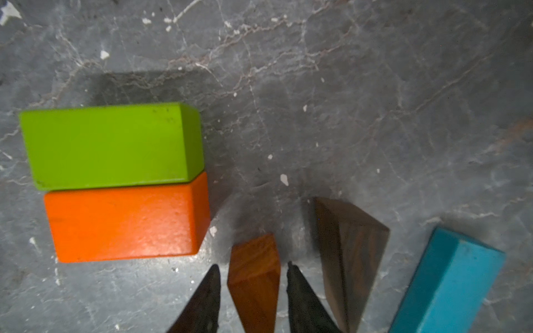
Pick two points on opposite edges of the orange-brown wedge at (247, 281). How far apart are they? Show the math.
Real size ≈ 2.3 cm
Edge pixels: (227, 280), (279, 284)
Size in the image = √((279 - 227)² + (284 - 280)²) = 52 px
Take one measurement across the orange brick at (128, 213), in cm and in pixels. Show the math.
Real size ≈ 2.9 cm
Edge pixels: (125, 187), (134, 258)
Size in the image = √((134 - 125)² + (258 - 187)²) = 72 px
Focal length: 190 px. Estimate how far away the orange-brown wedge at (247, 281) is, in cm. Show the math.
Distance = focal length · real size / size in the image = 190 · 2.3 / 52 = 8.4 cm
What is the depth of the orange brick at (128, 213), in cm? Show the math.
Distance = focal length · real size / size in the image = 190 · 2.9 / 72 = 7.7 cm
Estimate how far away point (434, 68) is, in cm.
10.0
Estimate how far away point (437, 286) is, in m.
0.105
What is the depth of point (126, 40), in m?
0.093
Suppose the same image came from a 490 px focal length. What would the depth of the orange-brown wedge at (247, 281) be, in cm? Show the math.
Distance = focal length · real size / size in the image = 490 · 2.3 / 52 = 21.7 cm
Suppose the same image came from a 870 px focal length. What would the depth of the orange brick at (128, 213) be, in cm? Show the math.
Distance = focal length · real size / size in the image = 870 · 2.9 / 72 = 35.0 cm
